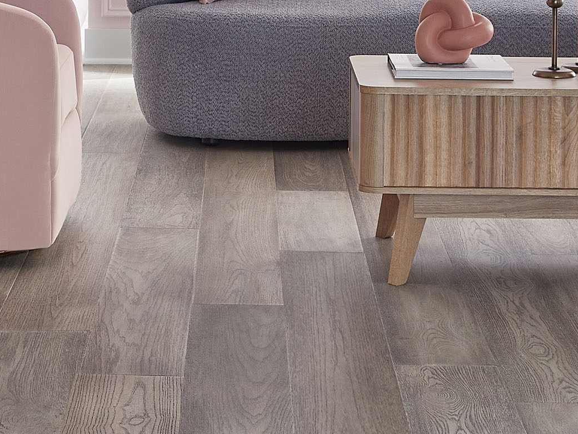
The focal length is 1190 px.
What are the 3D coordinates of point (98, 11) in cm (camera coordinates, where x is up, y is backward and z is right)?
(93, -534, -86)

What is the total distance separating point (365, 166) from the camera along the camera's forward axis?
101 inches

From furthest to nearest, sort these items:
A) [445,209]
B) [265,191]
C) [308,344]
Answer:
[265,191]
[445,209]
[308,344]

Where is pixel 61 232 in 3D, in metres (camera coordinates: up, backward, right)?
(-0.04, -2.86, -0.55)

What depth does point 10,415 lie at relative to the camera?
6.06ft

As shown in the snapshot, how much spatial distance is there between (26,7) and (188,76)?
0.80 meters

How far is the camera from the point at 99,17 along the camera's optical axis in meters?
5.35

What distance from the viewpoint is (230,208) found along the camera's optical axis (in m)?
3.12

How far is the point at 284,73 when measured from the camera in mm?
3736

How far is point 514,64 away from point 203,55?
121cm

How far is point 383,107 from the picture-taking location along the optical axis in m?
2.54

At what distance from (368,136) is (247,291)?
1.39 feet

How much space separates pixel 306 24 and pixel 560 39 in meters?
0.77

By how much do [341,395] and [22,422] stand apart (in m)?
0.52

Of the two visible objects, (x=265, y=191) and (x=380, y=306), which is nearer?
(x=380, y=306)

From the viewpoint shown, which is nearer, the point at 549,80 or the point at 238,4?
the point at 549,80

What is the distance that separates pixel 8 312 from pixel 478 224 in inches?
50.0

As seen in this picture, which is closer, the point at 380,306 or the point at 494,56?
the point at 380,306

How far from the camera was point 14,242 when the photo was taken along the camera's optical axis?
2555mm

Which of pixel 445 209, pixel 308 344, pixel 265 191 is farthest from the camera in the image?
pixel 265 191

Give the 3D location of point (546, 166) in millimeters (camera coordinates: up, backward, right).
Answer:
(107, -2571, 544)

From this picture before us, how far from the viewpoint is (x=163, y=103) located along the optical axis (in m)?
3.80

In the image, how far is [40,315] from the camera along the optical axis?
7.55 feet
